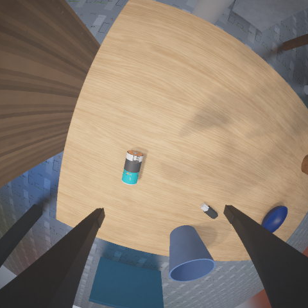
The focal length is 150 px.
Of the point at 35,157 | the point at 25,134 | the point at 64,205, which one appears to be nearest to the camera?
the point at 64,205

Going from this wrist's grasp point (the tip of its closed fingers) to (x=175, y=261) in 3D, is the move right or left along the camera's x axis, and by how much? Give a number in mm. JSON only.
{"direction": "right", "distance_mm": 29}

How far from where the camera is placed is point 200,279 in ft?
4.75

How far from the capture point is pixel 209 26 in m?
0.18

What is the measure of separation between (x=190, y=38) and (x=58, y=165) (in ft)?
3.59

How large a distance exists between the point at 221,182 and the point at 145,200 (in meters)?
0.15

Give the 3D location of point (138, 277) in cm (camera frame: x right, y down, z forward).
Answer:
(-15.4, 124.5, 113.6)

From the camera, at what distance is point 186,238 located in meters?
0.24

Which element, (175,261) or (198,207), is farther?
(198,207)

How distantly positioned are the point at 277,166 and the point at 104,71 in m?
0.41

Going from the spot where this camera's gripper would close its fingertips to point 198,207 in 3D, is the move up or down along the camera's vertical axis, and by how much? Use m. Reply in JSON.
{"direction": "down", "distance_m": 0.065}

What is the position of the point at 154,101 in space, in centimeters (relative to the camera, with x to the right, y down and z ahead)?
(0.1, -8.1, 22.2)

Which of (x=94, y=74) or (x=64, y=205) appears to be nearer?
(x=94, y=74)

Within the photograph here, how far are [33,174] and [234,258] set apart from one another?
140.3cm

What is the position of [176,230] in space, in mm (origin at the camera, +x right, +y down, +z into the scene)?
(48, 160, 282)

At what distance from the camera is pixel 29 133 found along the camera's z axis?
13.32 inches

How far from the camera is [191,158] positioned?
0.821ft

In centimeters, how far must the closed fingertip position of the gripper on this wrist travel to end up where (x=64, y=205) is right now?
27.4

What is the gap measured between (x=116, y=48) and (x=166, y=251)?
437mm

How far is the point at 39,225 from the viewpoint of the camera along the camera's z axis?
1102 mm

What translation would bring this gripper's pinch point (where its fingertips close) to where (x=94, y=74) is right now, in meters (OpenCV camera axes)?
(-0.105, -0.172, 0.104)

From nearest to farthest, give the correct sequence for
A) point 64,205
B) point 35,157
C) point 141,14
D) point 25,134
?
point 141,14, point 64,205, point 25,134, point 35,157

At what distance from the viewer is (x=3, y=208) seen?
1.05m

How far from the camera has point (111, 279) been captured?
1000 mm

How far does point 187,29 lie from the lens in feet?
0.61

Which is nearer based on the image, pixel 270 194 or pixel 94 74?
pixel 94 74

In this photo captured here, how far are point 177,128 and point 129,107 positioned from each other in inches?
3.33
